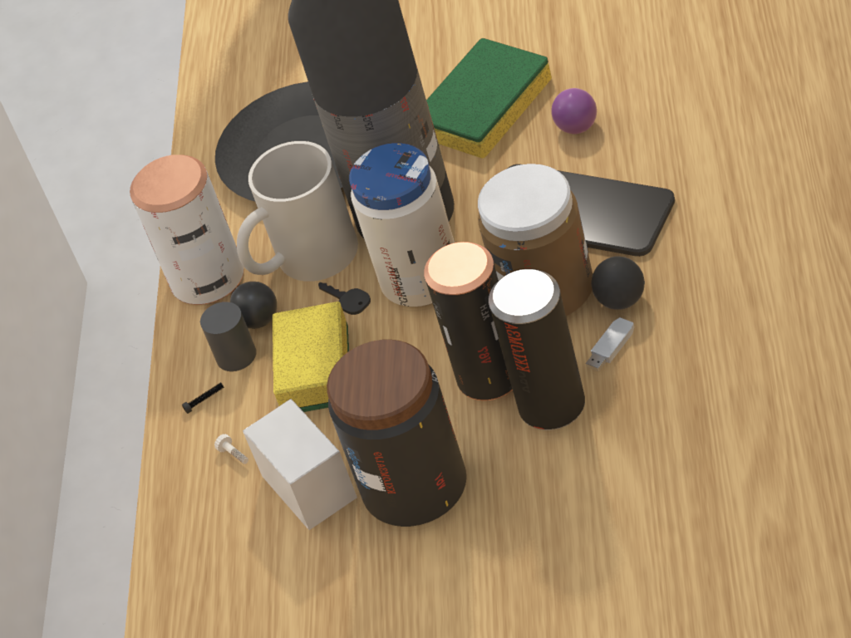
1. What's the straight distance from the box at (300, 463) over to the sponge at (486, 95)?
About 1.4 ft apart.
2. Find the depth of the box at (300, 463).
Looks like 5.2 ft.
3. Estimate the distance that separates the jar at (400, 218) and the can at (187, 228).
That's roughly 0.6 ft.
4. Could you estimate how far the sponge at (486, 95) is from the camera?
I'd estimate 6.1 ft.
5. Estimate how far from the lens the can at (187, 228) is.
It's 5.7 ft away.
6. Depth reading at the surface at (603, 343)?
The surface at (603, 343) sits about 5.5 ft away.
7. what's the real distance the surface at (705, 397) to the surface at (788, 240)
The distance is about 0.6 ft.
